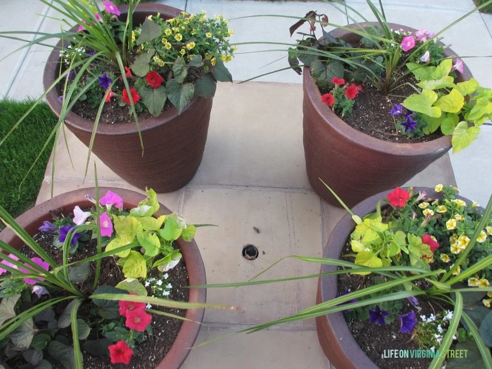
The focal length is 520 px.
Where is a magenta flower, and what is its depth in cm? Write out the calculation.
Location: (41, 264)
Edge pixels: (25, 282), (43, 260)
Apparent span = sqrt((43 - 25)^2 + (282 - 260)^2) = 28 px
True span ≈ 6.4 cm
Depth = focal length * true span / apparent span = 520 * 6.4 / 28 = 118.9 cm
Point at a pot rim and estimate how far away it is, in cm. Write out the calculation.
Location: (367, 138)
Edge pixels: (302, 73), (447, 150)
Apparent span = sqrt((447 - 302)^2 + (150 - 73)^2) = 164 px
True span ≈ 43.5 cm
Depth = focal length * true span / apparent span = 520 * 43.5 / 164 = 137.9 cm
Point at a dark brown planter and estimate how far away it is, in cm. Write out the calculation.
Location: (158, 132)
Edge pixels: (55, 48), (191, 177)
Apparent span = sqrt((191 - 55)^2 + (177 - 48)^2) = 187 px
True span ≈ 54.0 cm
Depth = focal length * true span / apparent span = 520 * 54.0 / 187 = 150.2 cm
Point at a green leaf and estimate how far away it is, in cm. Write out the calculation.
Location: (423, 103)
Edge pixels: (405, 99), (440, 109)
Apparent span = sqrt((440 - 405)^2 + (109 - 99)^2) = 36 px
True span ≈ 9.6 cm
Depth = focal length * true span / apparent span = 520 * 9.6 / 36 = 138.7 cm
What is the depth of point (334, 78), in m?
1.402
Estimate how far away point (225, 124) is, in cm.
194.8
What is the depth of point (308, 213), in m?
1.745
